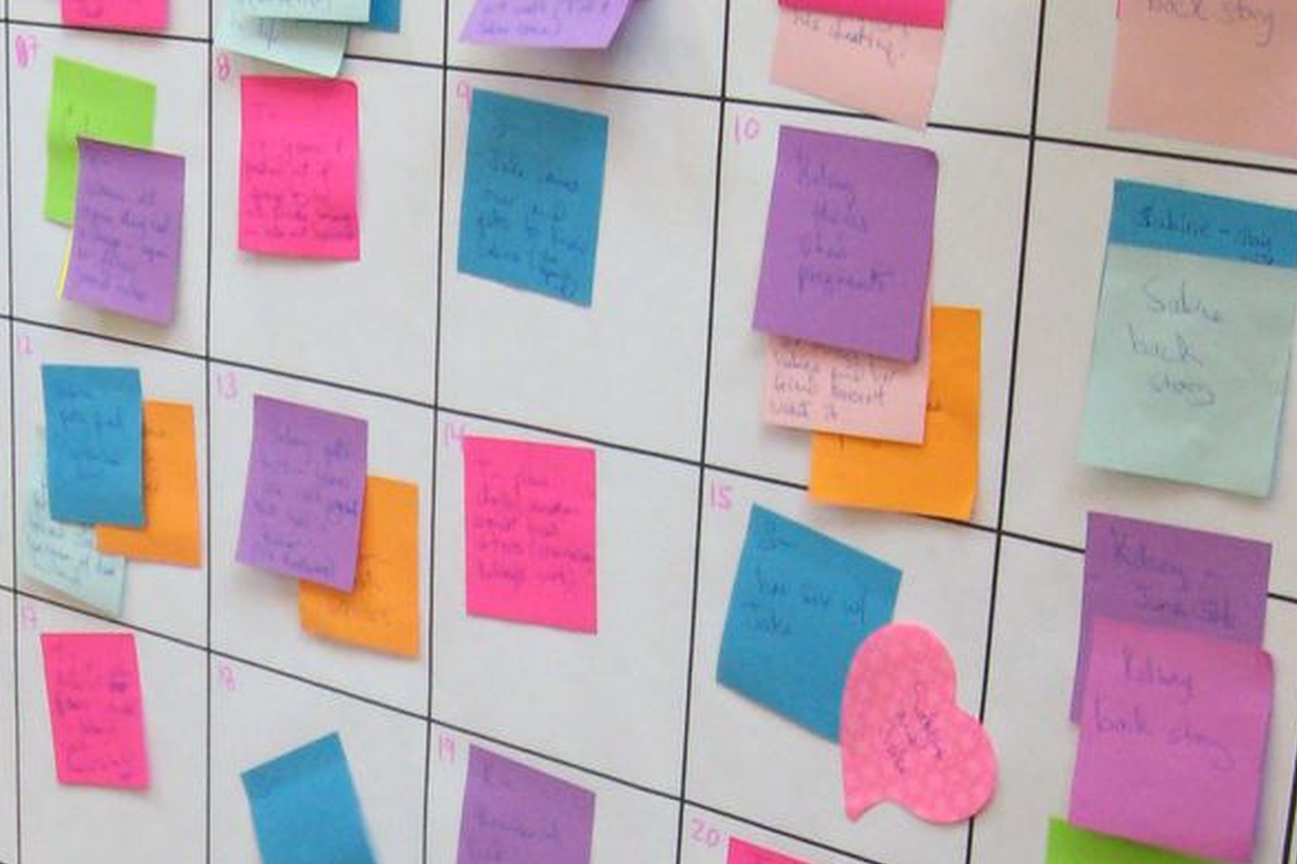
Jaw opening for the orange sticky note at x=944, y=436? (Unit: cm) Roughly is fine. 8 centimetres
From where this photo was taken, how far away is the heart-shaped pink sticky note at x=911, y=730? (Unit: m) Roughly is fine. 1.24 metres
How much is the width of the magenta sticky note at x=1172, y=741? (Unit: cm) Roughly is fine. 8 centimetres
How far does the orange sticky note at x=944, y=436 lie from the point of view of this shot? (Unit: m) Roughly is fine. 1.21 metres
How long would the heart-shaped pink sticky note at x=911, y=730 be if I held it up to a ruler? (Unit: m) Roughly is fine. 0.08 metres
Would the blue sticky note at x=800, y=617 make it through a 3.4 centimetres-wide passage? no
